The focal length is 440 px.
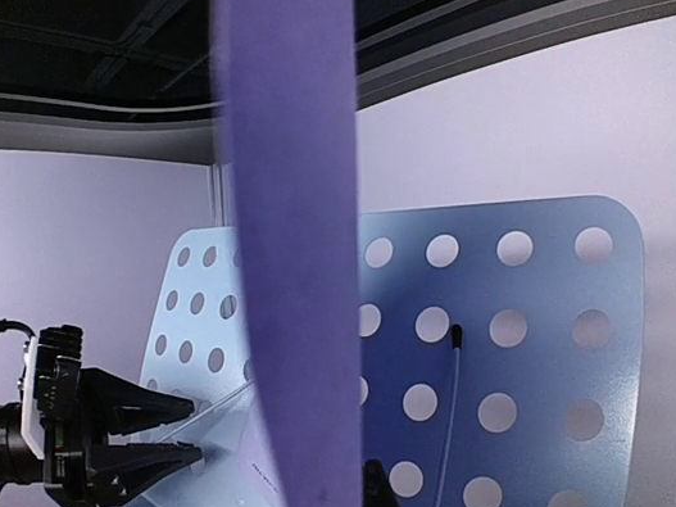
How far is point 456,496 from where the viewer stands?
18.9 centimetres

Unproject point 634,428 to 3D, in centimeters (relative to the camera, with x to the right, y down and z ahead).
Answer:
(13.1, 7.9, 15.2)

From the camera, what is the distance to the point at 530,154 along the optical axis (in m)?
0.511

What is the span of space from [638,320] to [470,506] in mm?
120

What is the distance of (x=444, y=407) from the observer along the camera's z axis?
211 mm

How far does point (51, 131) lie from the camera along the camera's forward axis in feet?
8.742

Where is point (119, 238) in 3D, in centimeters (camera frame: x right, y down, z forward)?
(-44.5, -3.0, 81.3)

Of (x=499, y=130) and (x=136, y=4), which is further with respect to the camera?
(x=136, y=4)

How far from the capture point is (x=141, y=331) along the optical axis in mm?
831

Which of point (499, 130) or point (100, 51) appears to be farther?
point (100, 51)

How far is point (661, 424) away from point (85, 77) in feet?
11.585

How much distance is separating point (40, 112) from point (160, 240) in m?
2.580

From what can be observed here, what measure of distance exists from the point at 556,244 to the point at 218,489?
276 mm

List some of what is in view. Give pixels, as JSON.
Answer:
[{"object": "page", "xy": [291, 261]}]

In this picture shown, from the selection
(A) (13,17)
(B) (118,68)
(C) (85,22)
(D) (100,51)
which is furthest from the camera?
(B) (118,68)

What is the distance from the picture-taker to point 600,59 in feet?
1.489

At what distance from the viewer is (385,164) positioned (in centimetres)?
67.6

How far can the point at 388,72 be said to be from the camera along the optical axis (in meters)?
2.684
